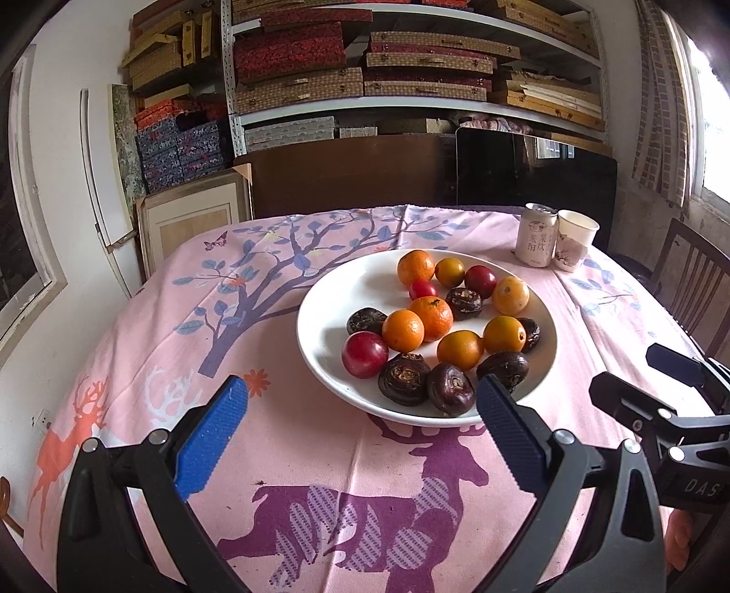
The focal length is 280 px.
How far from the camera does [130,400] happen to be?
20.5cm

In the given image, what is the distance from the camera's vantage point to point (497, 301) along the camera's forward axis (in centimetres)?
27.8

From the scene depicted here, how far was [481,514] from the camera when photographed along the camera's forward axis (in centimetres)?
13.4

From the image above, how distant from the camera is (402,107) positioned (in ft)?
3.41

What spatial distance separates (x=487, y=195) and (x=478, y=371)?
1065mm

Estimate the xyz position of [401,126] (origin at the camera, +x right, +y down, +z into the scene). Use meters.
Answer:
(0.185, -0.786, 1.082)

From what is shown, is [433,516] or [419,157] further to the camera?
[419,157]

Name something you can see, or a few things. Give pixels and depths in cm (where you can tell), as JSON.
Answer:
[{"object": "small oranges", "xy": [431, 317], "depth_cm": 24.3}, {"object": "white plate", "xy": [320, 319], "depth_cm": 28.1}, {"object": "dark water chestnuts", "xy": [450, 388]}, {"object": "red cherry tomatoes", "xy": [365, 354], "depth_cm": 21.3}, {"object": "paper cup", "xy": [576, 240], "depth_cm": 32.2}, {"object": "pink tablecloth", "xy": [292, 456], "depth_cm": 18.2}]

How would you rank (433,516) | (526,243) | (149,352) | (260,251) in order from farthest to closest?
(260,251) → (526,243) → (149,352) → (433,516)

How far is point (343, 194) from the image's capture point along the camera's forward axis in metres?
1.11

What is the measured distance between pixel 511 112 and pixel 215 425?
56.42 inches

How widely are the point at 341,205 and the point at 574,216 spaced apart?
0.94 m

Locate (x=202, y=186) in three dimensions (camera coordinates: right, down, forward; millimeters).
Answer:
(-690, -499, 1014)

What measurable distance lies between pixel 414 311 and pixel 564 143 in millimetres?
1353

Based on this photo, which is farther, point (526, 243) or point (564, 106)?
point (564, 106)

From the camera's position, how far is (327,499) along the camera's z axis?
0.15 meters

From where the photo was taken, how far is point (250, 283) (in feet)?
1.27

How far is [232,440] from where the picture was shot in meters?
0.19
